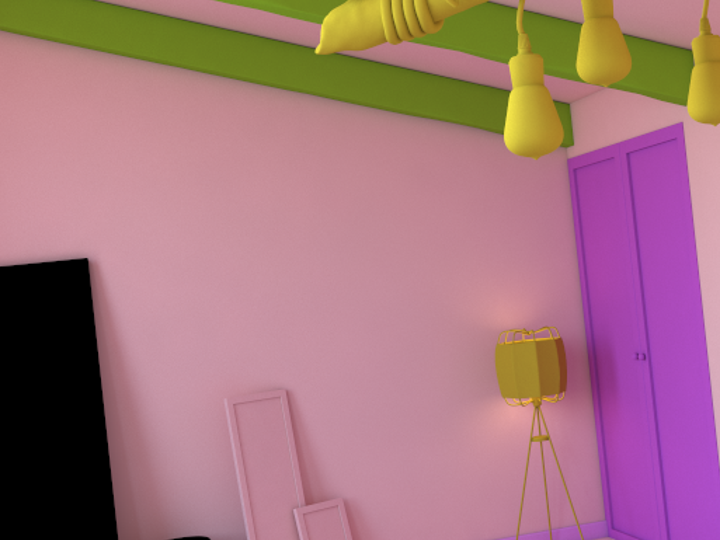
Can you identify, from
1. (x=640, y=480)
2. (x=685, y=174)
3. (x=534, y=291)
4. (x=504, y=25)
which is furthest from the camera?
(x=534, y=291)

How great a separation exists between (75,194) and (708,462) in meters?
4.04

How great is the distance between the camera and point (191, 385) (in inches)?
305

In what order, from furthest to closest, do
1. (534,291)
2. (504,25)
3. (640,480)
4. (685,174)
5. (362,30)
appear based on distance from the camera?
(534,291) > (640,480) > (685,174) > (504,25) > (362,30)

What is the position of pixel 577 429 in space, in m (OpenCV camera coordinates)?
(1.47, 1.08, 8.29)

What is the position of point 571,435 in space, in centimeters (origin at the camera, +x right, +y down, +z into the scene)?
(143, 112, 828)

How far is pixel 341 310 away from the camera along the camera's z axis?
797cm

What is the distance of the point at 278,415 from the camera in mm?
7791

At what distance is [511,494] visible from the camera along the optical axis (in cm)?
817

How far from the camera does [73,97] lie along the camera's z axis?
7671 millimetres

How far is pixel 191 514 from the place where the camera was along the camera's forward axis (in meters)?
7.73

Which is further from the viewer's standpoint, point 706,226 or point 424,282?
point 424,282

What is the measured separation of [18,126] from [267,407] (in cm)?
223

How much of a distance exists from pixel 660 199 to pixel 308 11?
94.1 inches

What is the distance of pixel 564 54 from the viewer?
638 centimetres

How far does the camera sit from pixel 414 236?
810 cm

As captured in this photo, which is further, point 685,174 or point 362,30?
point 685,174

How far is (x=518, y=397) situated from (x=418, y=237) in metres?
1.23

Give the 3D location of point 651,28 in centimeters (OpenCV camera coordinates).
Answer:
(150, -124, 628)

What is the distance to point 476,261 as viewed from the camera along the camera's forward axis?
818 centimetres

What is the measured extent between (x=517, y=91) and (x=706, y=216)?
187 inches

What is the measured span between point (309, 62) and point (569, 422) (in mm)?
2926

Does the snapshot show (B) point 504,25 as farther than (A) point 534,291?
No
